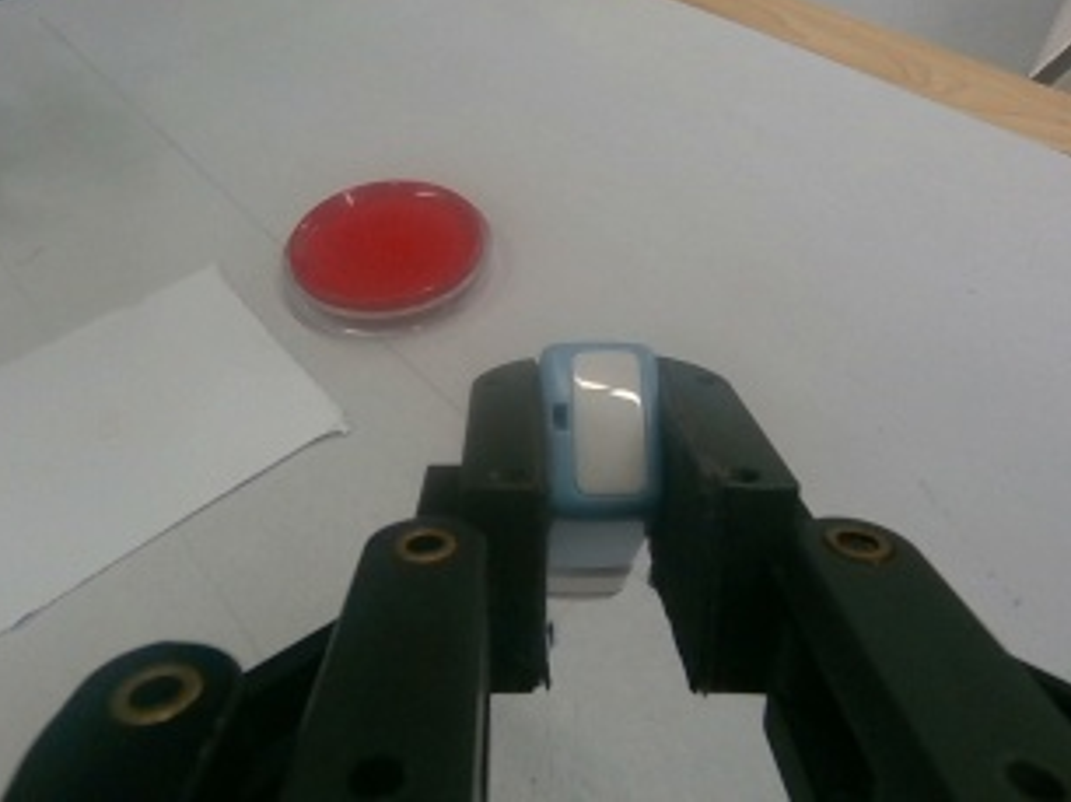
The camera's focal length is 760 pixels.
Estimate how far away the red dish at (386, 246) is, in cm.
29.0
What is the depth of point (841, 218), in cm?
32.0
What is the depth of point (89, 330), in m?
0.287
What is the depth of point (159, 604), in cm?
21.4
